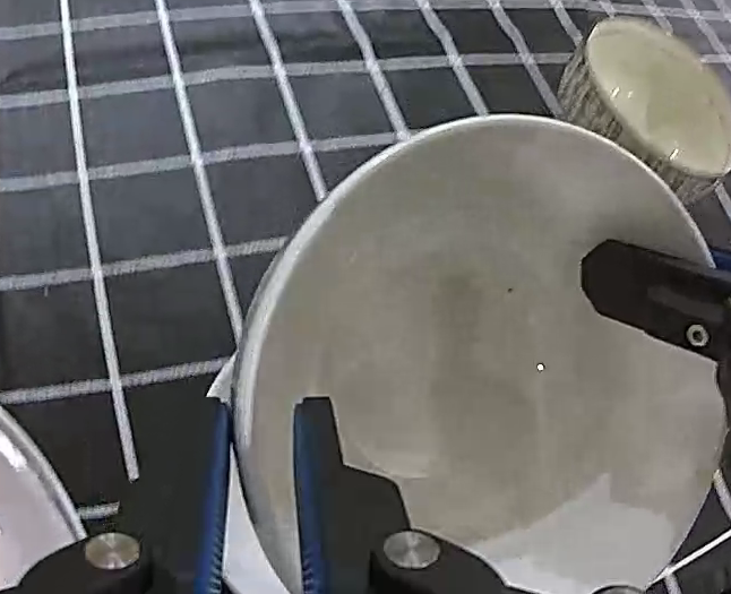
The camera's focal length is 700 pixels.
Between pixel (553, 199) and pixel (112, 9), the one lying at greater depth is pixel (112, 9).
The camera sees pixel (545, 163) at a depth of fifteen centimetres.
Pixel (538, 490) and pixel (112, 9) are twenty-nine centimetres apart.
The image puts pixel (271, 36) at a depth of thirty-three centimetres.
The 3D distance between pixel (506, 179) and pixel (271, 36) comes to twenty-two centimetres.
For pixel (712, 27) versus pixel (538, 490), the deeper object is pixel (712, 27).
The distance between the lens and pixel (506, 179) is fifteen centimetres.
